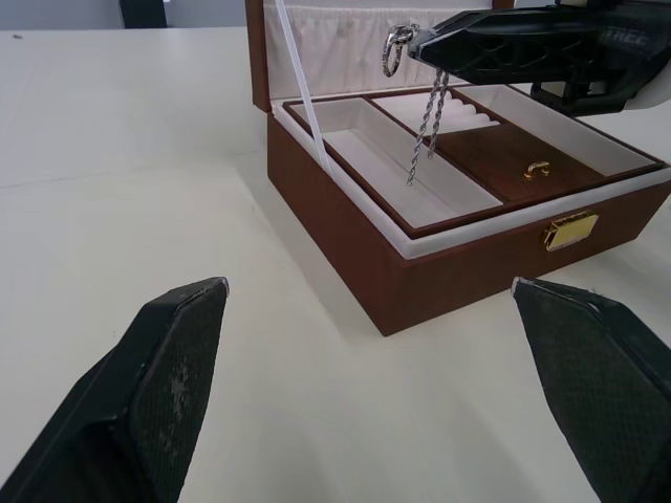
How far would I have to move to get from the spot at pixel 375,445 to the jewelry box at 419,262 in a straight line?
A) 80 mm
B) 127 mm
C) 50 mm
A
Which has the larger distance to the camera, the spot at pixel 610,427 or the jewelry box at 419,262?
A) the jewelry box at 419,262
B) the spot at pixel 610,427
A
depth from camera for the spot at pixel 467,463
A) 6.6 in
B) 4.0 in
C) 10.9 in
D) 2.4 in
A
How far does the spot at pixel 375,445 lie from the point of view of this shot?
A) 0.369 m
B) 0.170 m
B
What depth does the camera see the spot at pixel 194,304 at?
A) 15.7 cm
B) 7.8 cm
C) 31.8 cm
B
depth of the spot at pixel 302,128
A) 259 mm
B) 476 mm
A
